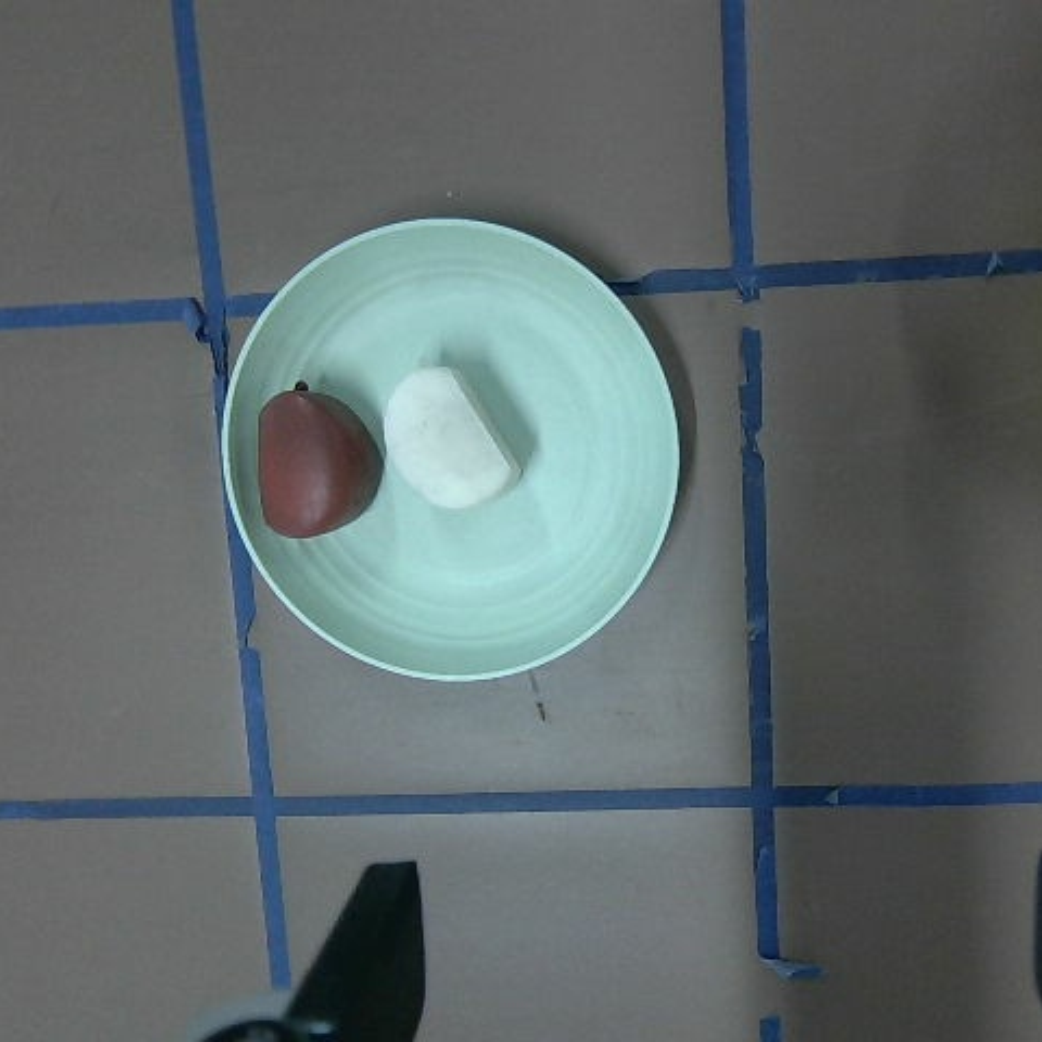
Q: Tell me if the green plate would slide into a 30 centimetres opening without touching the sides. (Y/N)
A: Y
